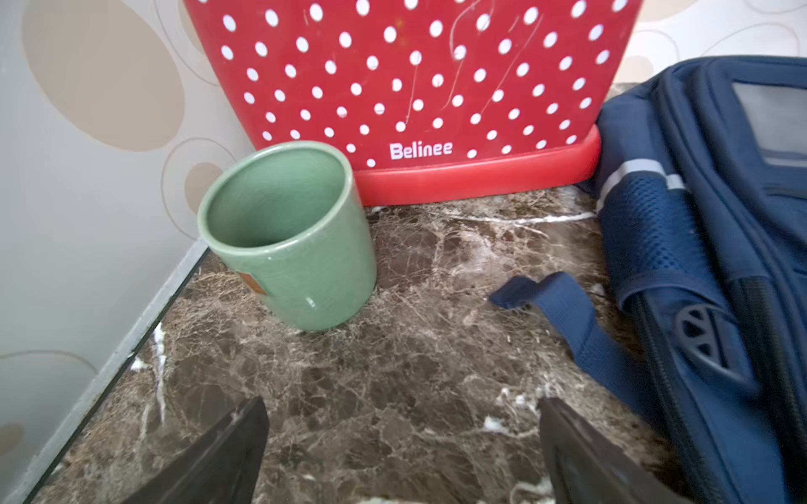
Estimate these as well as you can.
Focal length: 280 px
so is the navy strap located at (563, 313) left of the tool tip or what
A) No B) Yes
A) No

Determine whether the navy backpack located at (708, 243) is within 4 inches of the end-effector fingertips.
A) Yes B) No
B) No

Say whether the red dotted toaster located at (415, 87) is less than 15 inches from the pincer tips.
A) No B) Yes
B) Yes

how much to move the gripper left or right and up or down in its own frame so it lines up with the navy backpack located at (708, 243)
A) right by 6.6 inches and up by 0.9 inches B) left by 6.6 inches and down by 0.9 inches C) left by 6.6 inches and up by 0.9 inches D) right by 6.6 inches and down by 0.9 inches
A) right by 6.6 inches and up by 0.9 inches

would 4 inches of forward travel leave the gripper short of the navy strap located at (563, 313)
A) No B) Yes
A) No

